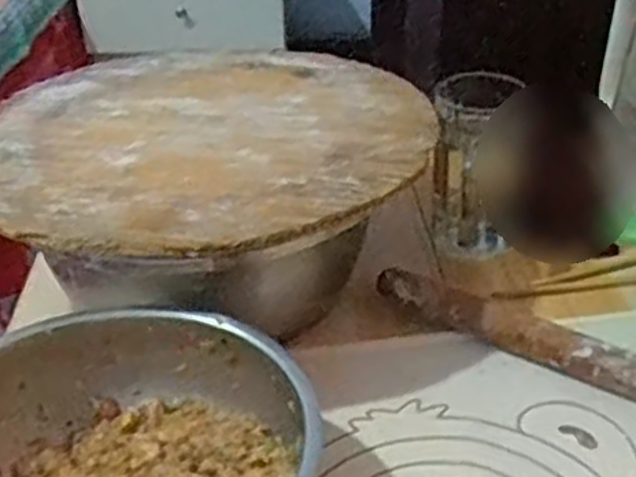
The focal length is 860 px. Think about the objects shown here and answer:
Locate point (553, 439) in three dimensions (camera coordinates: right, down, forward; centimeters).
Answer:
(15.3, 13.1, 55.3)

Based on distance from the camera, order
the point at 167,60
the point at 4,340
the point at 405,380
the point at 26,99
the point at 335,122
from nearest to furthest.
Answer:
the point at 4,340, the point at 405,380, the point at 335,122, the point at 26,99, the point at 167,60

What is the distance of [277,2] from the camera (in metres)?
1.832

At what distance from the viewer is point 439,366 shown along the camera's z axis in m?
0.610

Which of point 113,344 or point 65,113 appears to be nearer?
point 113,344

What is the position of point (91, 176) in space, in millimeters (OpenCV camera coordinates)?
(-158, -44, 604)

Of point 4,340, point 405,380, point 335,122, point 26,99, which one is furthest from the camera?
point 26,99

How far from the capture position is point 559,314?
26.38 inches

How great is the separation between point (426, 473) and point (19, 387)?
10.14 inches

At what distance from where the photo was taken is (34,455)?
53.7cm

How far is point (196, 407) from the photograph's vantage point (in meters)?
0.556

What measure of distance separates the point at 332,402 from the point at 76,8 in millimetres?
1508

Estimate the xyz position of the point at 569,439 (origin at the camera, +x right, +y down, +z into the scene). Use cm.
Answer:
(16.4, 13.1, 55.3)

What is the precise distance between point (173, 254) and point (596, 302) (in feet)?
1.133

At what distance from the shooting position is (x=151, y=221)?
0.549m

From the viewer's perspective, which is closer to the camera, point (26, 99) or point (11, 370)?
point (11, 370)

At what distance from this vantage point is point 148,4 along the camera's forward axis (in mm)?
1841

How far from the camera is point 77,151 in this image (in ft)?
2.100

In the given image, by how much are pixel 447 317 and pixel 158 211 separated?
0.759 ft

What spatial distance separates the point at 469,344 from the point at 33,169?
339 mm

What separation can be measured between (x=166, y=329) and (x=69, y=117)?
23.5 cm

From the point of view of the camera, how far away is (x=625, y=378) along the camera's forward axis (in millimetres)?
567
